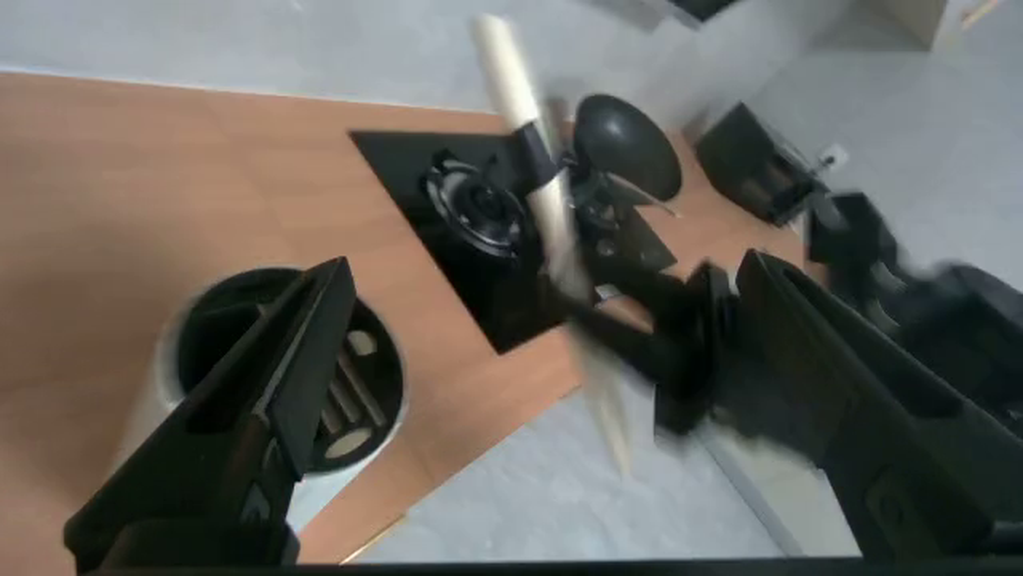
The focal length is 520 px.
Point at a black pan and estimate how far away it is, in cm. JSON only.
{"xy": [624, 146], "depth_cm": 107.0}
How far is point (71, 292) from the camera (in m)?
0.404
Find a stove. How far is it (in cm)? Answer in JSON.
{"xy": [445, 175], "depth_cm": 80.8}
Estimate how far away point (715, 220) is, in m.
1.362
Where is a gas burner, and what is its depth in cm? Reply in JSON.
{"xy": [481, 210], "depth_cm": 80.5}
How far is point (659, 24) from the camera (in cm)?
107.7
